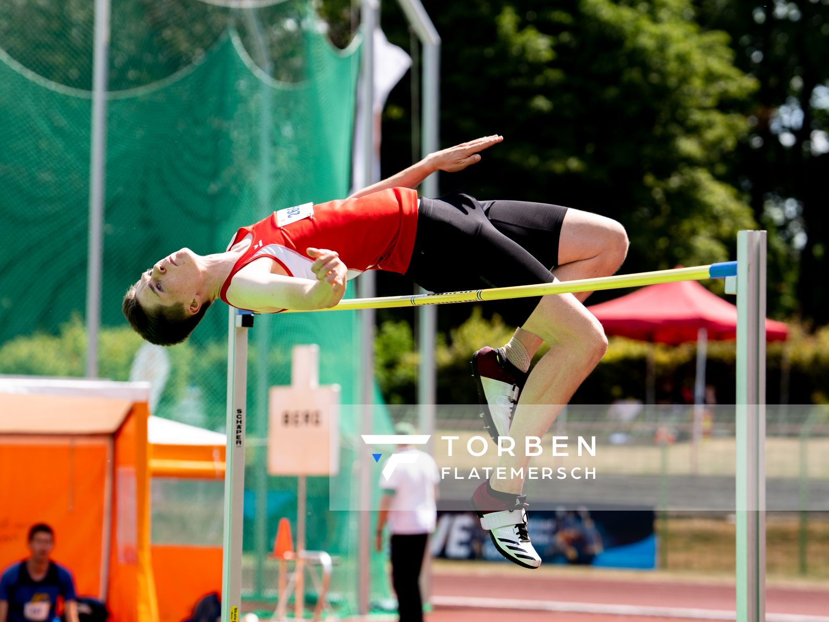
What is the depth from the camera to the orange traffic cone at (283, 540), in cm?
1984.4
